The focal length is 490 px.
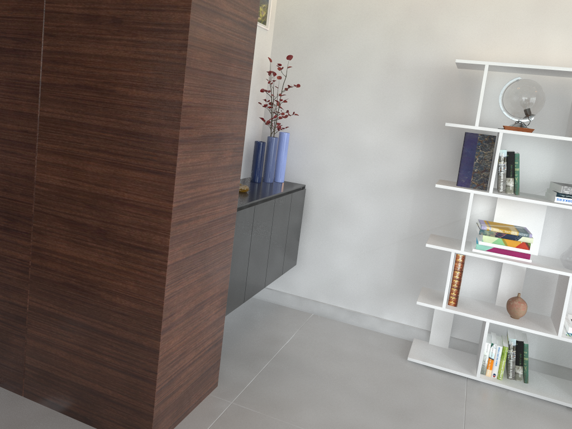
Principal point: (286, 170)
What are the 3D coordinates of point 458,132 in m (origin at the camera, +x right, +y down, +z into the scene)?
(1.08, -0.24, 3.09)

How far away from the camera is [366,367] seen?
113 inches

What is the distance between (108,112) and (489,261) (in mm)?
2409

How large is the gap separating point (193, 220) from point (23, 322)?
94 cm

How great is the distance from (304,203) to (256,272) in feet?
2.63

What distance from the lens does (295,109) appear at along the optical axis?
3.48 meters

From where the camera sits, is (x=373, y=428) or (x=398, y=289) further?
(x=398, y=289)

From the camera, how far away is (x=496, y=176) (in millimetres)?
3029

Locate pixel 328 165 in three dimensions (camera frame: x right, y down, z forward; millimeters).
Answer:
(292, -37, 3419)

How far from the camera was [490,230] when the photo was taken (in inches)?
111

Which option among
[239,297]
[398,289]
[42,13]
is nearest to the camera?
[42,13]

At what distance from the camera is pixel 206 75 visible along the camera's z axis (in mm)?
1944

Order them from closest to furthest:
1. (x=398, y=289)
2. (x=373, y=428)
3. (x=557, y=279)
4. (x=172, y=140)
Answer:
(x=172, y=140) < (x=373, y=428) < (x=557, y=279) < (x=398, y=289)

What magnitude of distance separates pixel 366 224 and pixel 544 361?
4.41 ft

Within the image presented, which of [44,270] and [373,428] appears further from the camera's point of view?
[373,428]

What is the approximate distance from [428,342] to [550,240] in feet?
3.30

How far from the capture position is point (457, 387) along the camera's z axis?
2.78 m

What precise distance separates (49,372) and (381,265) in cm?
207

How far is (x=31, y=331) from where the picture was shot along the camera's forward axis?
86.3 inches

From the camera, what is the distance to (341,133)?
11.0 feet

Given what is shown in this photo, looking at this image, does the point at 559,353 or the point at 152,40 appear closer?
the point at 152,40

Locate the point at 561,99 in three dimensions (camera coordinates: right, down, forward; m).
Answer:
(1.60, -0.41, 2.87)

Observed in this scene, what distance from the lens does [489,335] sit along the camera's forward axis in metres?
2.98
